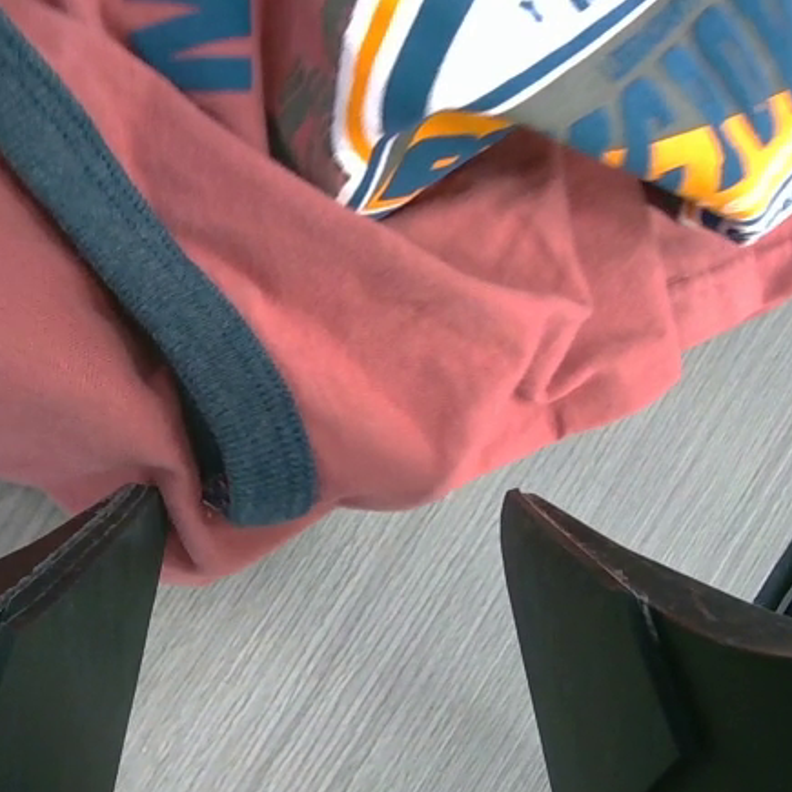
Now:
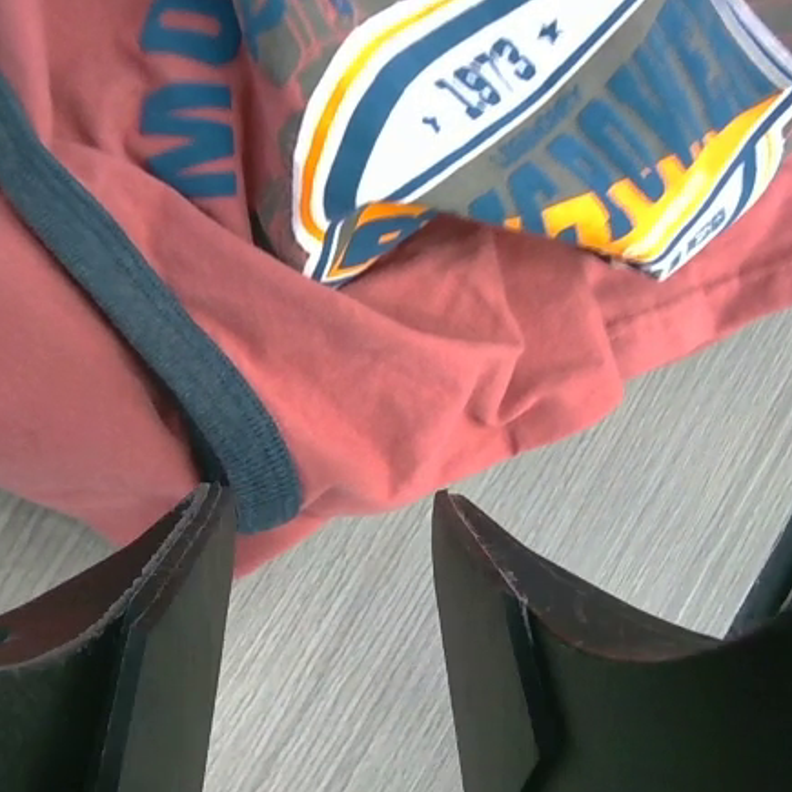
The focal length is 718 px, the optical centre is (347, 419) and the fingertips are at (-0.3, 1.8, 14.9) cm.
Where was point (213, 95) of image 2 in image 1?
out of view
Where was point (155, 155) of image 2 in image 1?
[143, 28]
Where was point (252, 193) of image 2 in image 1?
[270, 92]
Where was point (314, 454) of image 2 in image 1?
[337, 435]
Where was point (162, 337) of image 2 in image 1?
[146, 274]
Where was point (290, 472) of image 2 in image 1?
[306, 461]
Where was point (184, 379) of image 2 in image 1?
[173, 329]
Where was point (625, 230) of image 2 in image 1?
[735, 178]
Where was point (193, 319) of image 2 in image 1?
[187, 254]
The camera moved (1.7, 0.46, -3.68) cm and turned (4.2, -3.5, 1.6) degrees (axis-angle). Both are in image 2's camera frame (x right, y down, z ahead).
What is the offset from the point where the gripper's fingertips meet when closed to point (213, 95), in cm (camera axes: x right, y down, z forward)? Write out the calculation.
Same point in image 1: out of view, so can't triangulate
Depth ≈ 17.6 cm
Right of the camera = (x - centre x) × depth / focal length = (213 - 347) × 17.6 / 718 = -3.3 cm
Down from the camera = (y - centre y) × depth / focal length = (95 - 419) × 17.6 / 718 = -7.9 cm
Offset = (right, down, depth) - fingertips = (-3.3, -7.9, 17.6) - (-0.3, 1.8, 14.9) = (-3.0, -9.7, 2.7) cm
Between the fingers? no
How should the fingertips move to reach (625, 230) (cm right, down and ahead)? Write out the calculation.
Same point in image 1: (735, 178)
Lens distortion: small
Corrected for the turn = (735, 178) rotated by (-4.2, 3.5, -1.6) degrees = (778, 217)
Parallax in x = 778 - 625 = 153 px
Pixels from centre = 778 - 347 = 431 px
Depth = (focal length × move right - pixels from centre × move ahead) / parallax = (718 × 1.7 - 431 × (-3.68)) / 153 = (1220.6 - (-1586.08)) / 153 = 2806.68 / 153 = 18.3 cm
Right of the camera = (x - centre x) × depth / focal length = (625 - 347) × 18.3 / 718 = 7.1 cm
Down from the camera = (y - centre y) × depth / focal length = (230 - 419) × 18.3 / 718 = -4.8 cm
Offset = (right, down, depth) - fingertips = (7.1, -4.8, 18.3) - (-0.3, 1.8, 14.9) = (7.4, -6.6, 3.4) cm
Between the fingers? no
